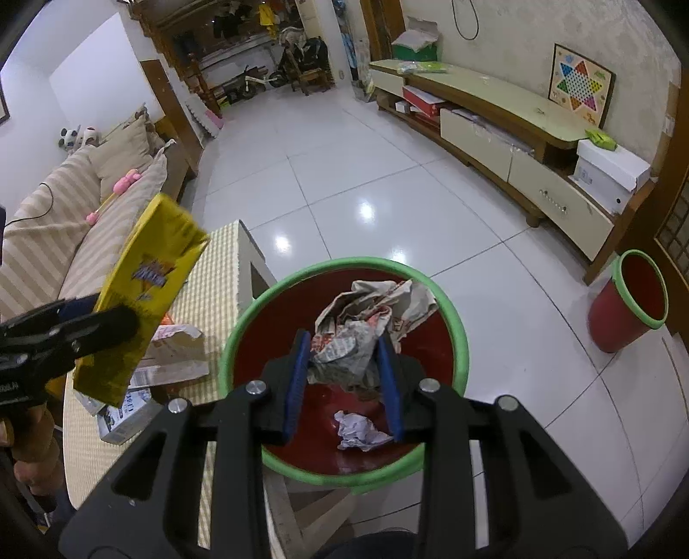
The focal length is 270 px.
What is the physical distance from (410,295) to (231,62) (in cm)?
483.0

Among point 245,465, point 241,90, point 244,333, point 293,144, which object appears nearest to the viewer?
point 245,465

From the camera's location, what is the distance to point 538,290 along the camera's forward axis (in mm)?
679

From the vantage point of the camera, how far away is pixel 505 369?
57.6cm

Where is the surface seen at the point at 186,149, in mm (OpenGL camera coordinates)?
(-1283, 994, -1733)

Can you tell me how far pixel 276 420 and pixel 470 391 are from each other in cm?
66.8

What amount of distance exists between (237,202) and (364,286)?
1.40 meters

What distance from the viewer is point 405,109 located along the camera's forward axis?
1394 millimetres

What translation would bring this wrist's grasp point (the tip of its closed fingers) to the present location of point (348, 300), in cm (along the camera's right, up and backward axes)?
(0.2, 2.1, -0.7)

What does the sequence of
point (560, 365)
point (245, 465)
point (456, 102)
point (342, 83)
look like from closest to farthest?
1. point (245, 465)
2. point (560, 365)
3. point (456, 102)
4. point (342, 83)

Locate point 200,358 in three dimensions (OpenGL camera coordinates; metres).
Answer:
(-0.169, -0.105, -0.270)

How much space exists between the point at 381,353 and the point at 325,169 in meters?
1.37

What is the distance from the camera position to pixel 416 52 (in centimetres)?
120.1

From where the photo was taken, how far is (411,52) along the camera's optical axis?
4.053ft

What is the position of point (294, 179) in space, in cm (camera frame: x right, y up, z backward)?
(-25.8, 49.0, -135.3)

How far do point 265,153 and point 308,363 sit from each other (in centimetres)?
186.9

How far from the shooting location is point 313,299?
1.068 feet

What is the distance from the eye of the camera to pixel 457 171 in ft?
3.65

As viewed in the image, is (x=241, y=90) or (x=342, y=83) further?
(x=241, y=90)

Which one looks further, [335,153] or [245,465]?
[335,153]

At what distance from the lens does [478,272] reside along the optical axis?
77.7 centimetres

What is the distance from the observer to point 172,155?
4.471 ft

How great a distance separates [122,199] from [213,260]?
120.4 centimetres

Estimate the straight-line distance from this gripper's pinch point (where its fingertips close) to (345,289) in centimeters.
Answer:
19.1

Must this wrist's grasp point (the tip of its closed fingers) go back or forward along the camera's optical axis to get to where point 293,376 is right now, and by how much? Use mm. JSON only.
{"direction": "back", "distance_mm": 41}

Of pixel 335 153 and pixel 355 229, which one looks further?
pixel 335 153

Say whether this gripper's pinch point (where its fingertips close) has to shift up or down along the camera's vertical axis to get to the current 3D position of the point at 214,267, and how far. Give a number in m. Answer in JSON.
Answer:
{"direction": "up", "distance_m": 0.041}
